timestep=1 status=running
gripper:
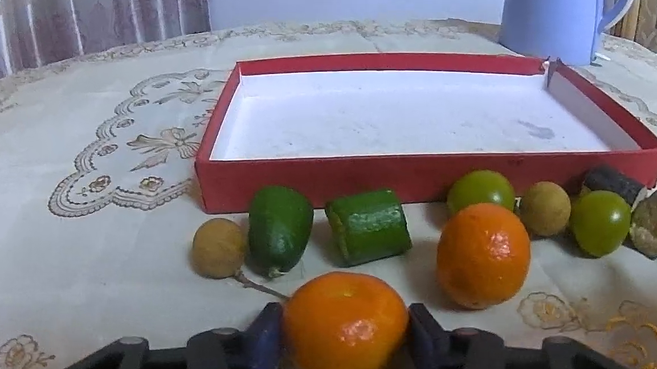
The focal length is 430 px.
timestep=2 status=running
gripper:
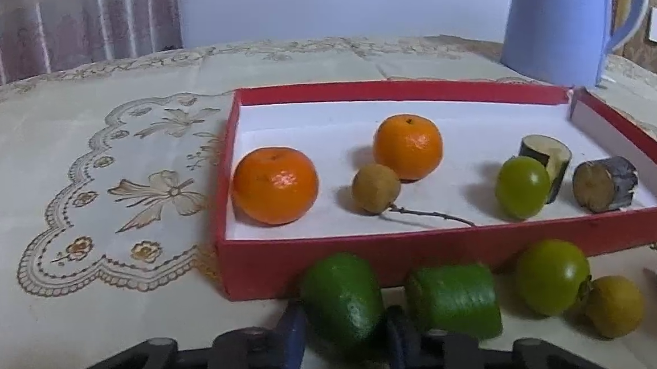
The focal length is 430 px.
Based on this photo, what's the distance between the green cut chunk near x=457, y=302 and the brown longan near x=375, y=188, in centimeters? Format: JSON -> {"answer_cm": 9.6}
